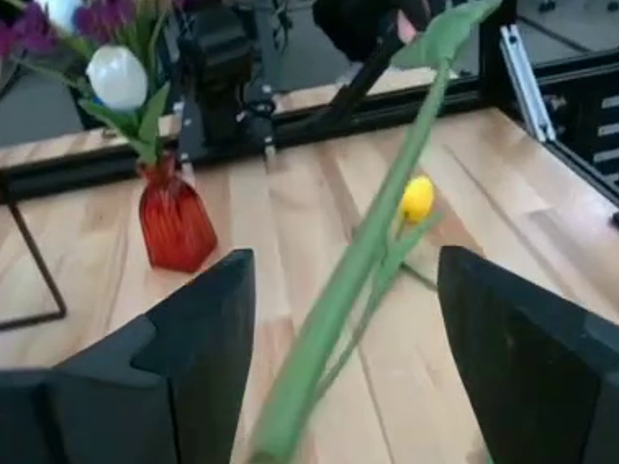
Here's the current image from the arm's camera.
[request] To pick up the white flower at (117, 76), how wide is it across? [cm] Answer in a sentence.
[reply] Width-wise, the white flower at (117, 76) comes in at 3.6 centimeters.
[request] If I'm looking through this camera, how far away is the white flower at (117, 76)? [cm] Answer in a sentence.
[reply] The distance between the lens and the white flower at (117, 76) is 35.4 centimeters.
